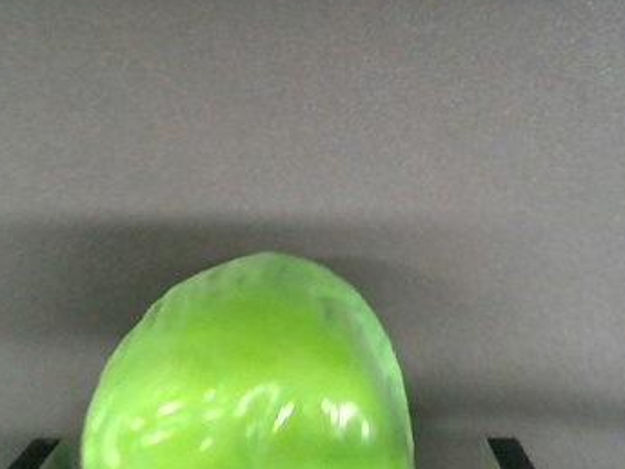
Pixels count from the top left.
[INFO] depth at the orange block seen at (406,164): not visible
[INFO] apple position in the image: (249,459)
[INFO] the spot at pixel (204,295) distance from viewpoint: 0.133 m
